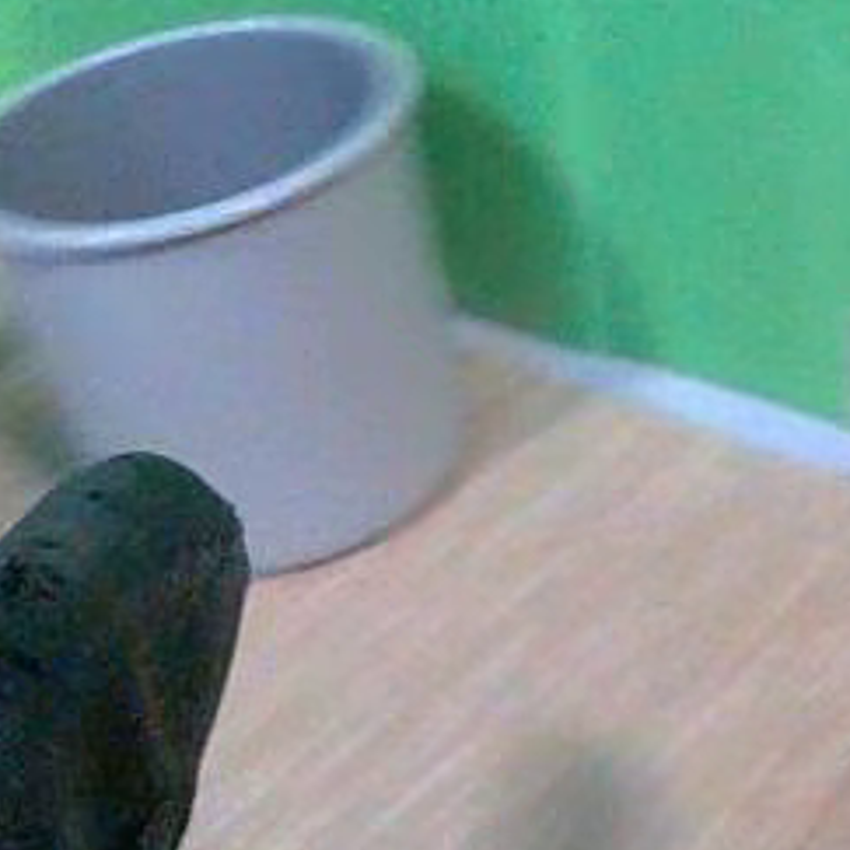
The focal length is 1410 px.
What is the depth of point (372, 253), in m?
0.239
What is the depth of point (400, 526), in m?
0.268
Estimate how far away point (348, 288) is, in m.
0.236
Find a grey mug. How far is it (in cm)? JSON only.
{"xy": [211, 278], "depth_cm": 21.6}
